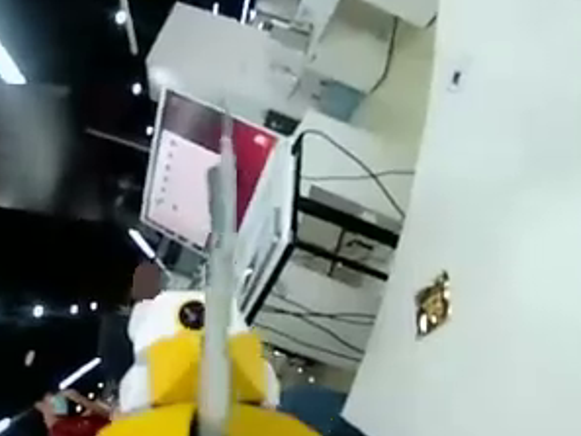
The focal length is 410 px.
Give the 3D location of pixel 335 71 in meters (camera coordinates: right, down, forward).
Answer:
(0.479, -1.409, 3.805)

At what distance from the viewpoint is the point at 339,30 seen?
11.909 feet

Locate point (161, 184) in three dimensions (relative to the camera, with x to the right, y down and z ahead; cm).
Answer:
(-26.7, -7.1, 82.4)

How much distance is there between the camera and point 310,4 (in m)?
3.495

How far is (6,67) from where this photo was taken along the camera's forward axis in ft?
6.528

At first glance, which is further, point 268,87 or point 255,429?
point 268,87

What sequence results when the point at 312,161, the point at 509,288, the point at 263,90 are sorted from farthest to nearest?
1. the point at 263,90
2. the point at 312,161
3. the point at 509,288

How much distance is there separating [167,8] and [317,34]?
7.912 ft

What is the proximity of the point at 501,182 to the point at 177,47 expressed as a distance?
4948 mm

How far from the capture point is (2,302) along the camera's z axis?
3210 mm

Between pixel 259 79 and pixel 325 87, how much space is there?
0.816m

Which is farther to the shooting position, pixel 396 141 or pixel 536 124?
pixel 396 141

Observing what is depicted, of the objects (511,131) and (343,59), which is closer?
(511,131)

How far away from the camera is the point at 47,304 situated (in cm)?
410.3

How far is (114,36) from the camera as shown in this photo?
3.900 meters

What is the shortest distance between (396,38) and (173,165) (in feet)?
11.930

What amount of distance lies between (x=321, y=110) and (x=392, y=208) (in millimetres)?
2580

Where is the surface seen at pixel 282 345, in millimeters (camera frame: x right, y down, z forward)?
(-23, 603, 1896)

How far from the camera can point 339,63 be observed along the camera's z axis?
12.340 feet

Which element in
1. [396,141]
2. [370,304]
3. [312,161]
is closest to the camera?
[370,304]

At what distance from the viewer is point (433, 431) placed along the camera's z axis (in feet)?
1.092

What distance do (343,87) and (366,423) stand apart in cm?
416.6

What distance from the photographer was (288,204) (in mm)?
560
